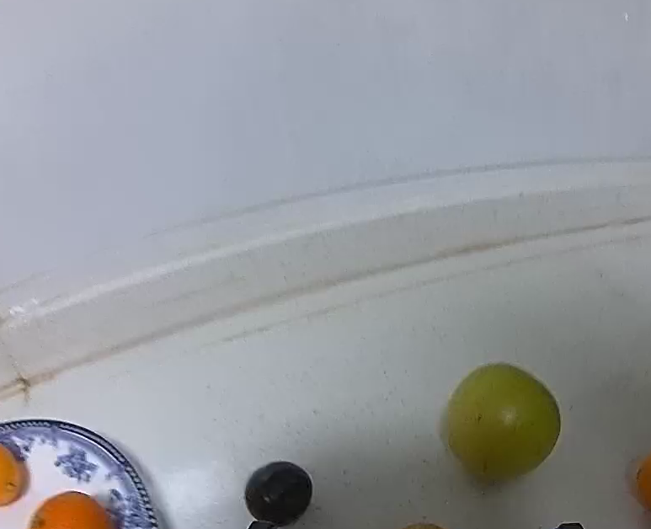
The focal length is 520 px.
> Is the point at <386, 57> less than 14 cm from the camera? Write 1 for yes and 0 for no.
0
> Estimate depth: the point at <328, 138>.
34.0 cm.
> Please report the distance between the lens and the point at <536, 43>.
35.6 cm.
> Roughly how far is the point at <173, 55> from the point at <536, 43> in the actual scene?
25.9 cm.
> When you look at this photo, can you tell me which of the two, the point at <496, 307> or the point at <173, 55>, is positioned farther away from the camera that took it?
The point at <496, 307>.
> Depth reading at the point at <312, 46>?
30.9 cm.
